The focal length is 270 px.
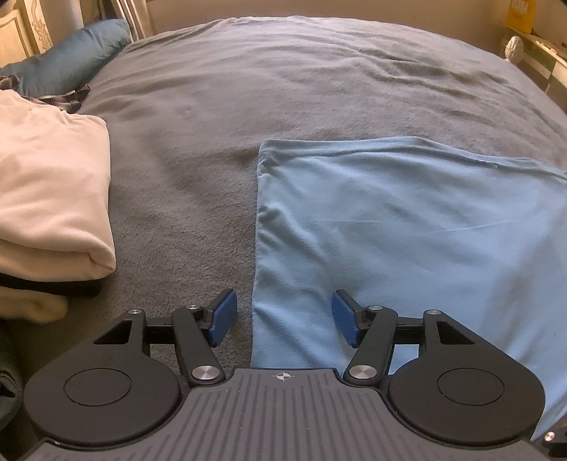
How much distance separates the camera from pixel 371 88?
0.32 metres

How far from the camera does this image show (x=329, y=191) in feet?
0.67

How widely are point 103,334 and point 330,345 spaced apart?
4.79 inches

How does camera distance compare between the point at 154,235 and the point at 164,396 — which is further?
the point at 154,235

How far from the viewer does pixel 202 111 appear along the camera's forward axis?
0.968 feet

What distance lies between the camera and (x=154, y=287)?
0.17 m

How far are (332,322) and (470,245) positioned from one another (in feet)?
0.42

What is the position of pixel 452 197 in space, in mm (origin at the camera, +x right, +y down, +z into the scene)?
(149, -32, 201)

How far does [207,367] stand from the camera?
0.07 meters

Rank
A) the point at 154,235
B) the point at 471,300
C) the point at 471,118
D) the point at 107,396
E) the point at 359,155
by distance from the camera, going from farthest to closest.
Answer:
the point at 471,118
the point at 359,155
the point at 154,235
the point at 471,300
the point at 107,396

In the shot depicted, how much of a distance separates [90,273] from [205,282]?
0.10 m

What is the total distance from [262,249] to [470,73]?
59.7 cm

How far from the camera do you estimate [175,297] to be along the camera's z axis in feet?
0.56

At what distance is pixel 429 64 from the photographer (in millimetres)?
398

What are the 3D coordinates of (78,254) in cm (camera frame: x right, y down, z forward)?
(-15.3, 1.6, 15.4)

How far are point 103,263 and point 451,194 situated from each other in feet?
0.97

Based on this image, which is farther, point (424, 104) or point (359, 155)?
point (424, 104)

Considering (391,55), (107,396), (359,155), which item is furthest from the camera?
(391,55)

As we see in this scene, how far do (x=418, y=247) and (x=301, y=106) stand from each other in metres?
0.21

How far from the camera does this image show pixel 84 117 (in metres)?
0.27

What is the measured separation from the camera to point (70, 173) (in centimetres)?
17.4

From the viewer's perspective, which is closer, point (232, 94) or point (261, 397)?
point (261, 397)

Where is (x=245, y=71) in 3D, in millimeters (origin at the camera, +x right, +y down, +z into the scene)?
(-60, -252, 357)
